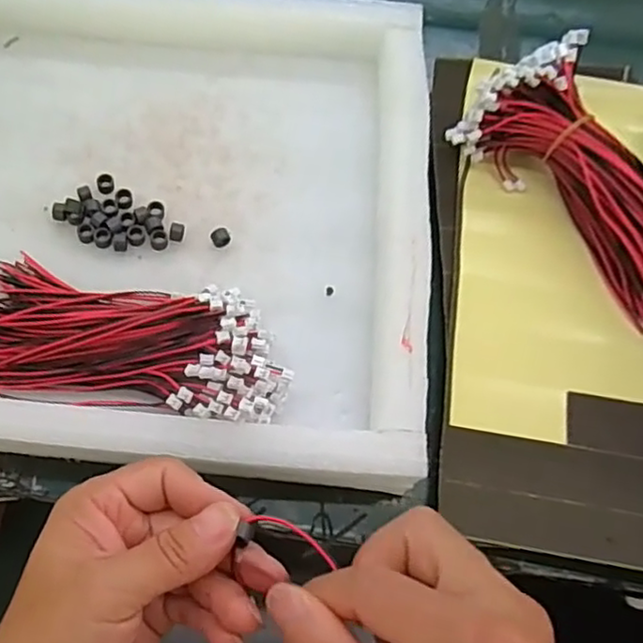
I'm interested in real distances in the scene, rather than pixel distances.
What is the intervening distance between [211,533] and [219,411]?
8.2 centimetres

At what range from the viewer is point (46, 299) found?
325mm

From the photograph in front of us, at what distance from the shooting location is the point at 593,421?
37.8 cm

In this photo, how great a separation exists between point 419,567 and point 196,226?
22.6cm

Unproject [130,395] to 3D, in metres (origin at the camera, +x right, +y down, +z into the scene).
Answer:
(-0.099, 0.039, 0.320)

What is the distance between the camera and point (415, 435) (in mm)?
320

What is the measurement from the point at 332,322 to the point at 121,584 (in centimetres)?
19.1

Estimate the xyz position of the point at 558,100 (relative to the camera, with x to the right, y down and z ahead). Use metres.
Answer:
(0.124, -0.119, 0.409)

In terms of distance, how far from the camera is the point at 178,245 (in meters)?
0.366

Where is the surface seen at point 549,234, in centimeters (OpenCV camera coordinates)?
(12.6, -4.8, 42.3)

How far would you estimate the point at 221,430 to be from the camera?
0.997 ft

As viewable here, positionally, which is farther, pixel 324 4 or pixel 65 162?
pixel 324 4

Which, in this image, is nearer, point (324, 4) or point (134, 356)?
point (134, 356)

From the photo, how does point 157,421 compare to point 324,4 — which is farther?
point 324,4

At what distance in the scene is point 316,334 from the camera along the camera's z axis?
359mm

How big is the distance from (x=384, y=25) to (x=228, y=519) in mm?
314

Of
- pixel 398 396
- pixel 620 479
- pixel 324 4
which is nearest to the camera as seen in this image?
pixel 398 396

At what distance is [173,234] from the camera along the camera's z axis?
36.2 centimetres

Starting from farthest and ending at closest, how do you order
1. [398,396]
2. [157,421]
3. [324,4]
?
[324,4] → [398,396] → [157,421]

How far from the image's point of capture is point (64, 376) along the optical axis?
0.313 m

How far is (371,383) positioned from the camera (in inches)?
13.66

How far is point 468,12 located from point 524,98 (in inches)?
4.52

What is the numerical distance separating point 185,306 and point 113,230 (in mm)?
68
